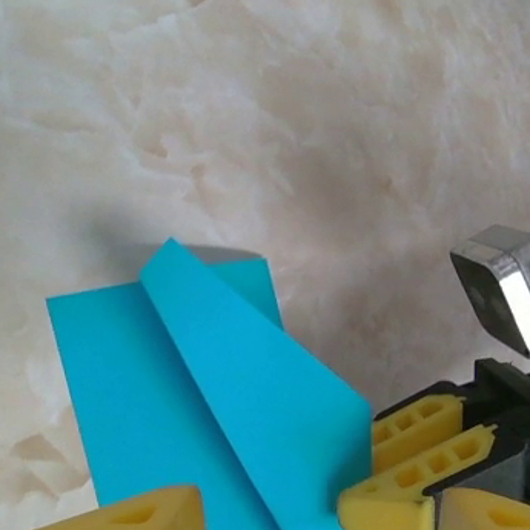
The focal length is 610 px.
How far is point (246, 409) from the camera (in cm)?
21.1
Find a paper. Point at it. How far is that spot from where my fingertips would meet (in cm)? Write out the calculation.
Where the fingertips would meet: at (322, 517), depth ≈ 9.4 cm
Paper: at (151, 430), depth ≈ 20.7 cm
Ahead = object depth − fingertip depth = 20.7 − 9.4 = 11.3 cm
Right of the fingertips ≈ -5.8 cm
Down from the fingertips ≈ 1.2 cm
Straight-line distance = √(ahead² + right² + down²) = √(11.3² + (-5.8)² + 1.2²) = 12.8 cm
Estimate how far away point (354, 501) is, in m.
0.218
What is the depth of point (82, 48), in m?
0.215
